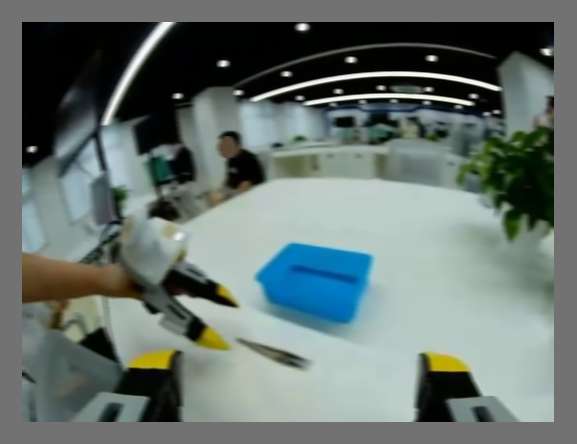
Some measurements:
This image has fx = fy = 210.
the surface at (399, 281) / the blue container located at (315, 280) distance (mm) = 158
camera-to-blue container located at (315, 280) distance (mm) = 384
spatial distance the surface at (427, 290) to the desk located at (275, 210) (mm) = 588
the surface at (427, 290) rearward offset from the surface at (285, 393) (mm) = 107
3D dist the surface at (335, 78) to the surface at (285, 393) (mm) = 4903
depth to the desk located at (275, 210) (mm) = 787
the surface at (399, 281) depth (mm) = 338
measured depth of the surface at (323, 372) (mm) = 214
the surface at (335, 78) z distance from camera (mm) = 3697
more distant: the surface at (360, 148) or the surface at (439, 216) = surface at (360, 148)
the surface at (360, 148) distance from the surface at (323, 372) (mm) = 2738
